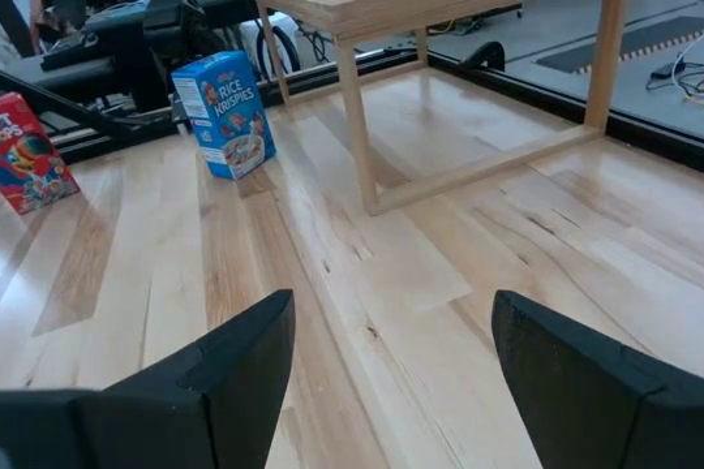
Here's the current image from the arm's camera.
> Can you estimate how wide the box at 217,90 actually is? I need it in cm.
Looks like 8.3 cm.
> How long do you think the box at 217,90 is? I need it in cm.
Around 12.8 cm long.
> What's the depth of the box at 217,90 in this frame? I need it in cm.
Roughly 43.9 cm from the viewpoint.
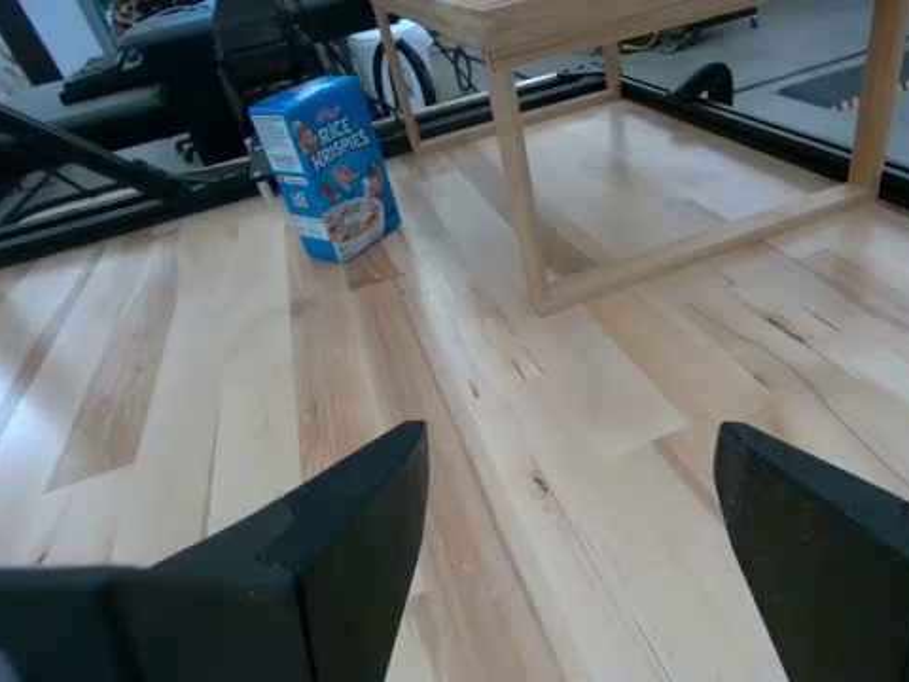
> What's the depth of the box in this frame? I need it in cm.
Roughly 43.4 cm from the viewpoint.
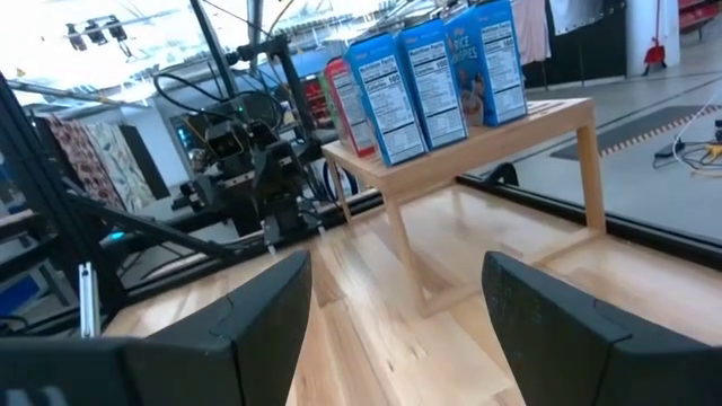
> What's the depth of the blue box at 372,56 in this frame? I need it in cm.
Roughly 34.8 cm from the viewpoint.
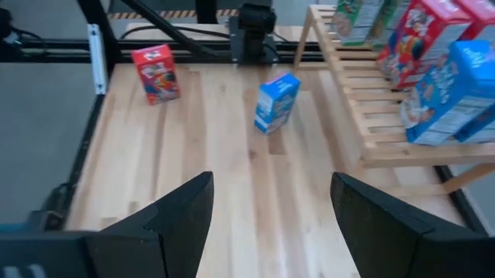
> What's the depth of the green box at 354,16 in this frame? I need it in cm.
Roughly 44.0 cm from the viewpoint.
